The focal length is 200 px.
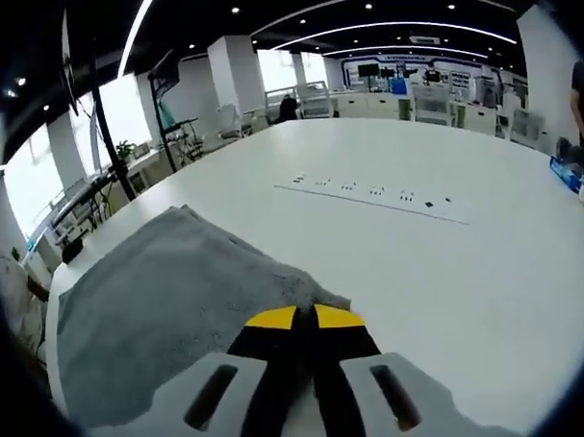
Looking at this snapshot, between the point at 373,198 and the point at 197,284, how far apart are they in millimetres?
222

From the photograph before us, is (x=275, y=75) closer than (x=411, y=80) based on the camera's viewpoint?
No

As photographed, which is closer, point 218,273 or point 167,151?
point 218,273

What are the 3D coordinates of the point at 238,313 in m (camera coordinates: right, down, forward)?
(-0.038, 0.066, 0.127)

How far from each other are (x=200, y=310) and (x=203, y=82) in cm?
535.1

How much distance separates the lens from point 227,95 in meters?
3.573

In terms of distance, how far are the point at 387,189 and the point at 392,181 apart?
2.8cm

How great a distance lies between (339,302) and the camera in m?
0.132

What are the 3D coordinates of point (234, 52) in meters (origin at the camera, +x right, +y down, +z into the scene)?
(-1.232, -3.433, 3.044)

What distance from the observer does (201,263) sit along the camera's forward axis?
178 mm

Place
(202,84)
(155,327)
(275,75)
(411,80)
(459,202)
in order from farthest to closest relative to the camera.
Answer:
(275,75) > (202,84) > (411,80) > (459,202) > (155,327)

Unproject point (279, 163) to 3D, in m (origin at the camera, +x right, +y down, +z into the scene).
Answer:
(-0.026, -0.114, 0.413)

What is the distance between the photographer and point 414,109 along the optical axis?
174.8 centimetres

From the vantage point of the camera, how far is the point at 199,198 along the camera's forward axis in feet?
1.176

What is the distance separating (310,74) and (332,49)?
53.80 inches

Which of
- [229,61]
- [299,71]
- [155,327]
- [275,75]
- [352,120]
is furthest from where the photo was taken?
[299,71]

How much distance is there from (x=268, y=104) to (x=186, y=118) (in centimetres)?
245.1

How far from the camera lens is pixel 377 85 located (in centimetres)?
431.1

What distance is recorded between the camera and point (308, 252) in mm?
193

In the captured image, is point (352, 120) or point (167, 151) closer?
point (352, 120)

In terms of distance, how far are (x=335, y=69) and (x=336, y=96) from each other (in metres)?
4.790

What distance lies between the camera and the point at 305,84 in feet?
7.628

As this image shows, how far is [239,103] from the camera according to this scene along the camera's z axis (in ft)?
11.655
